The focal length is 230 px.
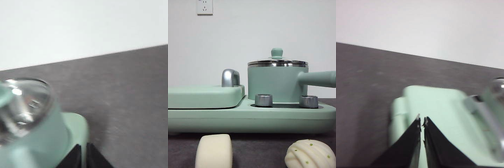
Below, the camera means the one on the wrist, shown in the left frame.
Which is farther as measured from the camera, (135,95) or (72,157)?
(135,95)

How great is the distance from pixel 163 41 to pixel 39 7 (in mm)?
403

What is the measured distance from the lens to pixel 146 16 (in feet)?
2.237

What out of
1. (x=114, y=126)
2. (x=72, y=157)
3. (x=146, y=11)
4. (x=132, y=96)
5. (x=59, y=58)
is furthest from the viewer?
(x=59, y=58)

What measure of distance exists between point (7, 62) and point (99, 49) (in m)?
0.361

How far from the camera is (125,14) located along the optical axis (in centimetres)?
69.2

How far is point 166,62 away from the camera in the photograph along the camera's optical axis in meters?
0.614

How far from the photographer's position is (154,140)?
0.394 m

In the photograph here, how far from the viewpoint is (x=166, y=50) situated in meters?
0.668

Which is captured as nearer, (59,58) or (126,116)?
(126,116)

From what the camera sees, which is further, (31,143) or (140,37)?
(140,37)

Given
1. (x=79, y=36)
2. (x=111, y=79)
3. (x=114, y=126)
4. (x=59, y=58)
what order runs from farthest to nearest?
(x=59, y=58)
(x=79, y=36)
(x=111, y=79)
(x=114, y=126)

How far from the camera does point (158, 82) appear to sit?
542 mm

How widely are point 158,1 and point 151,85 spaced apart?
0.874 ft

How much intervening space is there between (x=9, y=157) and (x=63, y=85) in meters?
0.387

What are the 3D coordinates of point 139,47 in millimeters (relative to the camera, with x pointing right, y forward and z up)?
(176, 733, 117)

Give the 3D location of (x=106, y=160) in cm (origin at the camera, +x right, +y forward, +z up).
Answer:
(1.0, 9.9, -3.4)

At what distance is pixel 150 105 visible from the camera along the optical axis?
1.573ft

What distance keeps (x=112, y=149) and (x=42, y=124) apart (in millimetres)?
162

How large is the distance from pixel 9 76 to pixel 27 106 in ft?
1.663

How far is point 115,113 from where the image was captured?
1.592 ft

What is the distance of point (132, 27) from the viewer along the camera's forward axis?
70.6cm

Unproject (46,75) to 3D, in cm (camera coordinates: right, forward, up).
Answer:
(-12.4, 74.5, 2.6)
